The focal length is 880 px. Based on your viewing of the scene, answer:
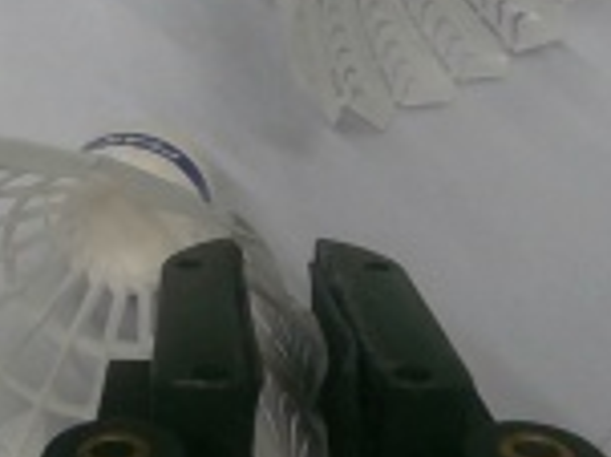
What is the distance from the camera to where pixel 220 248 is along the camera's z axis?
12.5 cm

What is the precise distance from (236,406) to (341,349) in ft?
0.053

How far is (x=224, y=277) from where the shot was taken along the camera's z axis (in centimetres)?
11.0

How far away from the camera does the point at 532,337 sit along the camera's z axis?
0.150 meters

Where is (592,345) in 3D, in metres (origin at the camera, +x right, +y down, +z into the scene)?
(0.047, 0.020, 0.150)

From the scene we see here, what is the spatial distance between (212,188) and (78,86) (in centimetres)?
3.4

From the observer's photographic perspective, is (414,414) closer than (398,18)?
Yes

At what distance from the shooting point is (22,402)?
0.507 feet

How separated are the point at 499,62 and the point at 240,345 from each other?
0.103 meters

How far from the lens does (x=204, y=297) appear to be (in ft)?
0.327

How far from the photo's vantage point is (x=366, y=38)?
172 mm

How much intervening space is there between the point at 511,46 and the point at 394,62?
2.2 cm

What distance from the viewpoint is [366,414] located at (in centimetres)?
8.4

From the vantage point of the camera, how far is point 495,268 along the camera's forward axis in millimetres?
155

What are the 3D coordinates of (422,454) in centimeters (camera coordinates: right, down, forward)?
(1.0, 2.1, 8.0)

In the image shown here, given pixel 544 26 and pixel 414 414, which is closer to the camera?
pixel 414 414

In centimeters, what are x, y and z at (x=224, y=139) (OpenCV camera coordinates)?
(-1.5, -1.6, 16.4)

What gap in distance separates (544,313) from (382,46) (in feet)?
0.193

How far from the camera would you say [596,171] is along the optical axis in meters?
0.163
